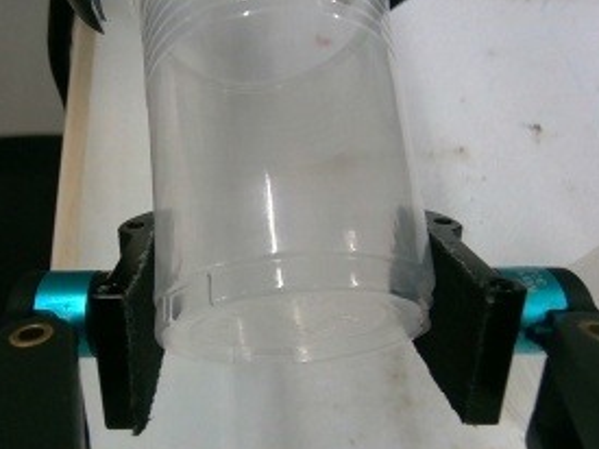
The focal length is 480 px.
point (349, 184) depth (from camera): 80 mm
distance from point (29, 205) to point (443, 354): 377 mm
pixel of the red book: not in the image
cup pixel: (275, 181)
